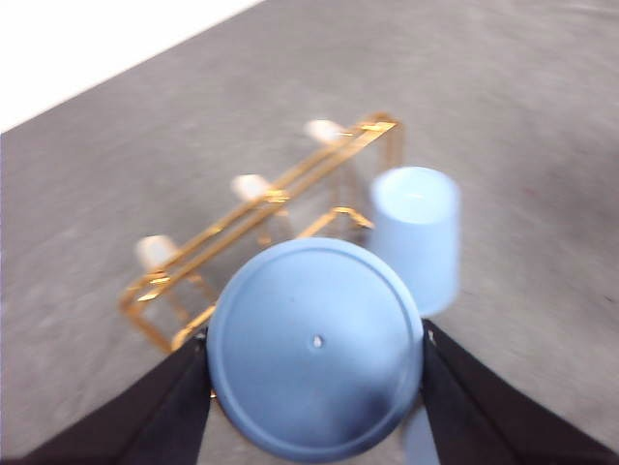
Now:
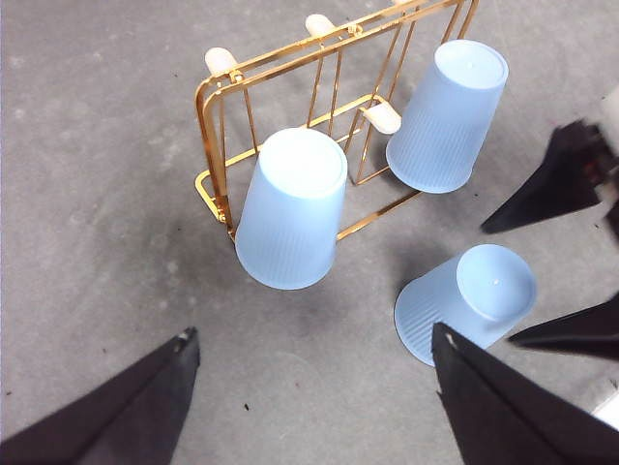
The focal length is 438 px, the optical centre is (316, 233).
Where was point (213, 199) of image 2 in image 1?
hidden
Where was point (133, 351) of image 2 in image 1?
out of view
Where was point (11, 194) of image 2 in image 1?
[0, 396]
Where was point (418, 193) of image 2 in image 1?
hidden
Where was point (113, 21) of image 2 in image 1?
[85, 194]
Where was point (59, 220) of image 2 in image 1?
[46, 416]
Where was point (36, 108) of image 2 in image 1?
[19, 300]
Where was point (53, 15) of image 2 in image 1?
[30, 201]
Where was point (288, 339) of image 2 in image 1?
out of view
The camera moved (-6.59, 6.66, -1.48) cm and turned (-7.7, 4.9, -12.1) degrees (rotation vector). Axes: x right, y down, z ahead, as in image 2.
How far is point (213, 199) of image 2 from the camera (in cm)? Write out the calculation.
In image 1: hidden, so can't triangulate
Depth ≈ 42.6 cm
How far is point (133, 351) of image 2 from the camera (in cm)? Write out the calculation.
In image 1: out of view, so can't triangulate
Depth ≈ 36.1 cm
